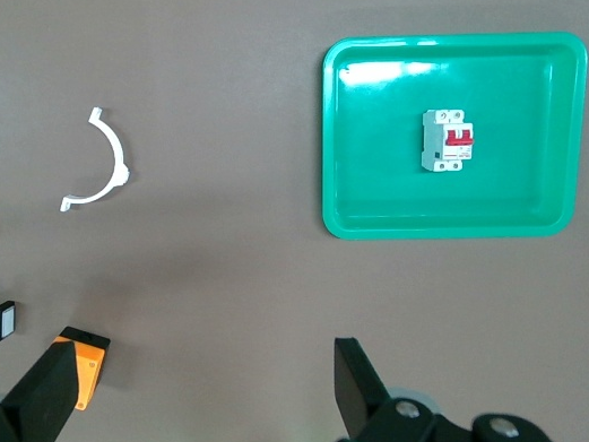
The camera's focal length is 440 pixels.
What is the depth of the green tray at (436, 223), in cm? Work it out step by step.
Real size ≈ 26.4 cm
Edges: (453, 35), (455, 237)
Size in the image = √((455 − 453)² + (237 − 35)²) = 202 px
Distance from the camera = focal length × real size / size in the image = 440 × 26.4 / 202 = 57.5 cm
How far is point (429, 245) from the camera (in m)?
0.616
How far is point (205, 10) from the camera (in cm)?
57.7
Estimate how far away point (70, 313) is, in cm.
64.8
